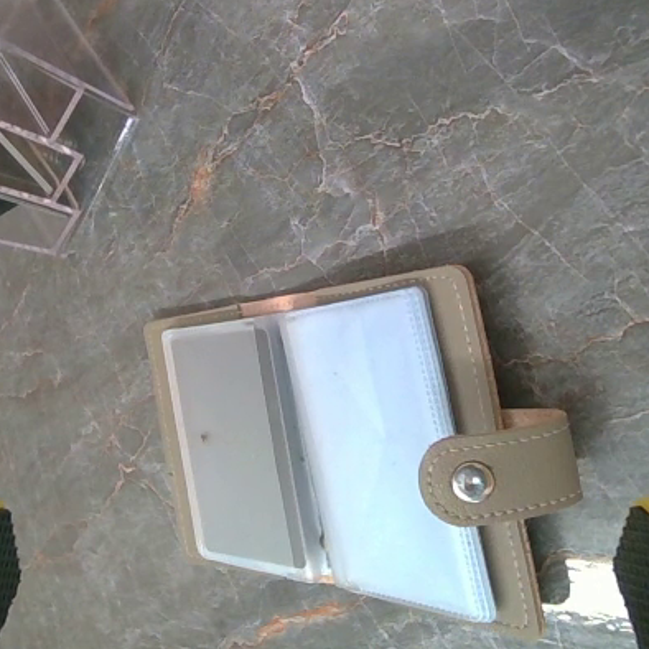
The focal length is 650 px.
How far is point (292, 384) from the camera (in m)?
0.218
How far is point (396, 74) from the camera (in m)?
0.192
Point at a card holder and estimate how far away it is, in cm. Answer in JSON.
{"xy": [521, 450], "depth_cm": 15.4}
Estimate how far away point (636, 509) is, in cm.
8.9
